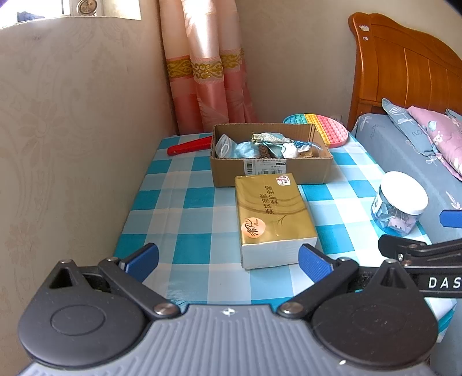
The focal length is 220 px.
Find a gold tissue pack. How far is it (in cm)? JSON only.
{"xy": [273, 216], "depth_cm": 27.0}
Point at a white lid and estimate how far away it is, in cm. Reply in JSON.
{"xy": [399, 203], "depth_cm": 25.5}
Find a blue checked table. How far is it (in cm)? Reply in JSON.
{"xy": [179, 208], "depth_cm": 38.2}
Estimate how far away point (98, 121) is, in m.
0.28
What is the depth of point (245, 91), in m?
1.03
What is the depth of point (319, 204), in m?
0.36
